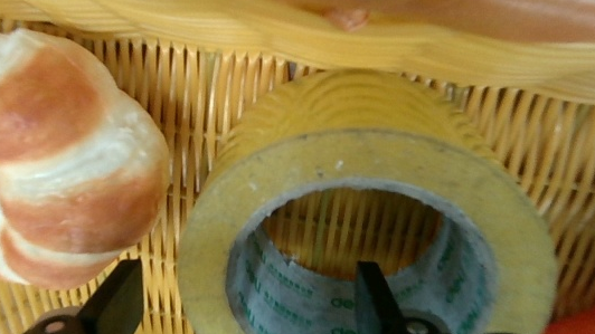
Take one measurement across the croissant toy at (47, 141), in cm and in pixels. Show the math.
Actual span ≈ 8.6 cm
Edge pixels: (20, 29), (82, 284)
Span in pixels = √((82 - 20)² + (284 - 29)²) = 262 px
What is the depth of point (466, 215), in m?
0.110
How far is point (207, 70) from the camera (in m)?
0.149
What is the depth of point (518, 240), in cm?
11.3
